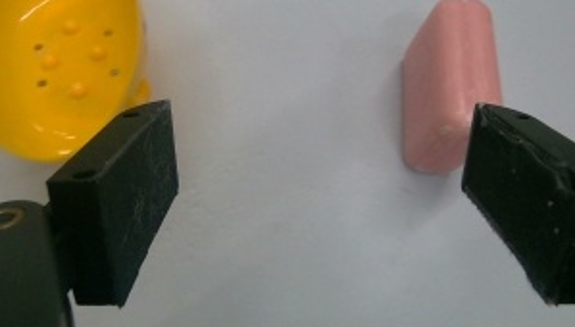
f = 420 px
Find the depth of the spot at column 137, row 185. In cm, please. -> It's roughly 8.4 cm from the lens.
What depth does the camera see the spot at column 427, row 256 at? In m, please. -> 0.203 m, roughly.
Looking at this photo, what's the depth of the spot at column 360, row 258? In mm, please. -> I'd say 199 mm.
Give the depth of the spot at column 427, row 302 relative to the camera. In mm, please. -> The depth is 195 mm.
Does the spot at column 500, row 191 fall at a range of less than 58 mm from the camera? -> No
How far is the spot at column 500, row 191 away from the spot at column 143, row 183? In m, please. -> Around 0.077 m.
